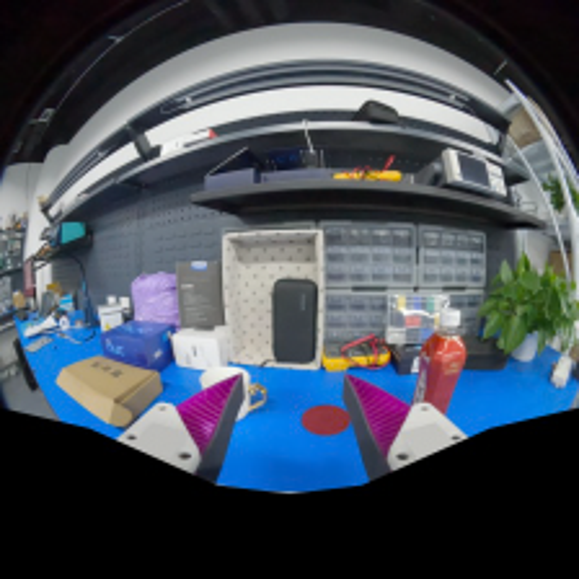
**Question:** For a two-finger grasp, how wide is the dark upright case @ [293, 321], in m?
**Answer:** 0.109 metres

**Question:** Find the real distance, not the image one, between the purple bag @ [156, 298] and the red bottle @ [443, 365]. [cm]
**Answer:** 73.8 centimetres

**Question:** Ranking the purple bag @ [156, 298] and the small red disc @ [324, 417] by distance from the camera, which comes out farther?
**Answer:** The purple bag

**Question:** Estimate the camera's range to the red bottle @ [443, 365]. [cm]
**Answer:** 21.3 centimetres

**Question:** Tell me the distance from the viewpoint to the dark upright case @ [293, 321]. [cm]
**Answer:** 55.0 centimetres

